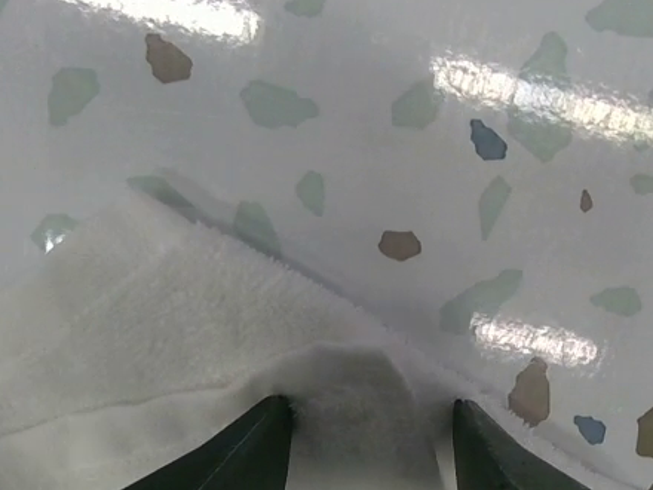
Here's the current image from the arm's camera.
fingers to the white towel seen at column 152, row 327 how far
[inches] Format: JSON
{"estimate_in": 2.2}

